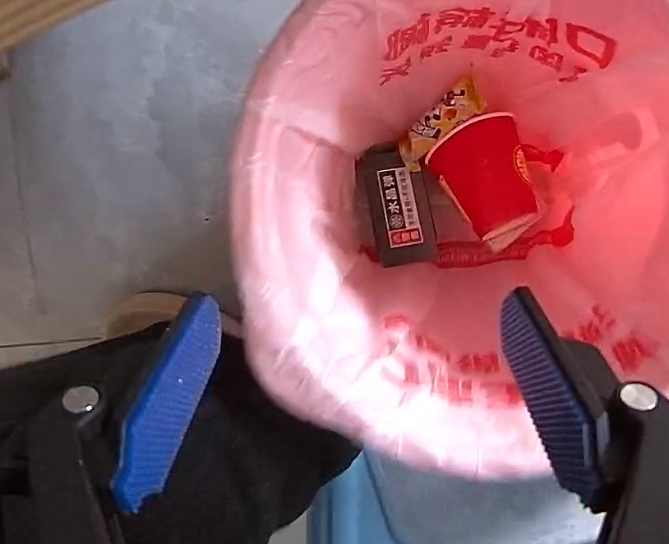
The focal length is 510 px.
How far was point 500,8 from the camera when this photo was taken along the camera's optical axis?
0.806ft

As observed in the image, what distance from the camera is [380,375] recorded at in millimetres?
240

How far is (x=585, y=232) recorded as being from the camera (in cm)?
34.4

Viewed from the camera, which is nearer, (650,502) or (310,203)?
(650,502)

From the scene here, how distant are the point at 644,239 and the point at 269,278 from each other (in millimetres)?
232

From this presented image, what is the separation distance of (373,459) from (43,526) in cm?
43.1

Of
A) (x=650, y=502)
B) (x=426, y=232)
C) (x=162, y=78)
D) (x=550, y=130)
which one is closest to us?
(x=650, y=502)

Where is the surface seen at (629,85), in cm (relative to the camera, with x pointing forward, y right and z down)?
(24.8, 17.6, -10.4)

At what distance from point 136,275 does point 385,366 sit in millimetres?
342

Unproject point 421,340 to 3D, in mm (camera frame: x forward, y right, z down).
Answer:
(303, 52, 43)

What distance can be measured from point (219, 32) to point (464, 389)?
0.402 meters

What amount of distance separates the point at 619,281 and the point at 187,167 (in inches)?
15.54

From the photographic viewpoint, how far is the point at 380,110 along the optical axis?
349mm

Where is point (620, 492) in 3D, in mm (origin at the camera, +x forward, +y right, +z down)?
(64, 42, 36)

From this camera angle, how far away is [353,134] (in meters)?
0.339

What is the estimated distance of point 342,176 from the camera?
0.374 metres

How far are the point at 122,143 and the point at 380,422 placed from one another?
410mm

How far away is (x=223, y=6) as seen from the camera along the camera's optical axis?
17.79 inches

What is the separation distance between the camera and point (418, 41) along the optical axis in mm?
278

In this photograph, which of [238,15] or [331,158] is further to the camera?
[238,15]

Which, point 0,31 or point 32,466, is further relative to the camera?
point 0,31

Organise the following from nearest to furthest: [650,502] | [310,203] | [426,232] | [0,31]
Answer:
[650,502]
[0,31]
[310,203]
[426,232]

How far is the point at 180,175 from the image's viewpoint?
48.1 cm
